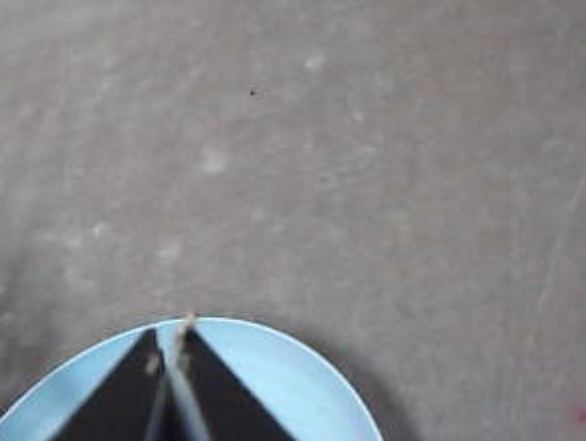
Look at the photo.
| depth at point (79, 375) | 0.411 m |
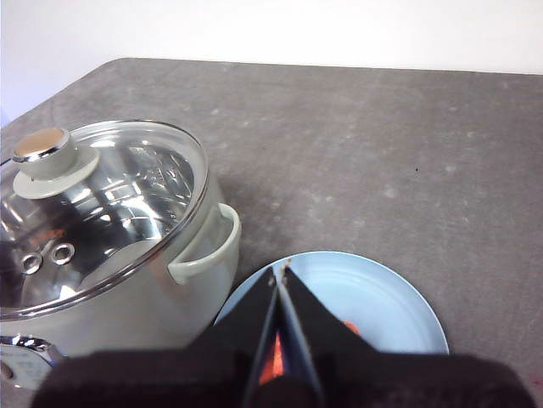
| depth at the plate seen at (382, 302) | 0.363 m |
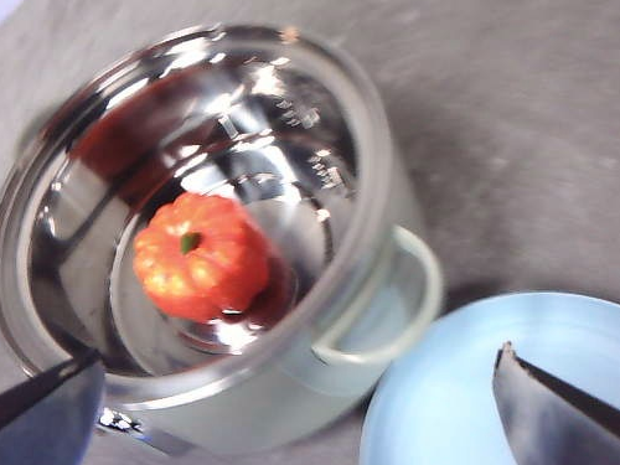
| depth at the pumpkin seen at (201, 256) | 0.315 m |
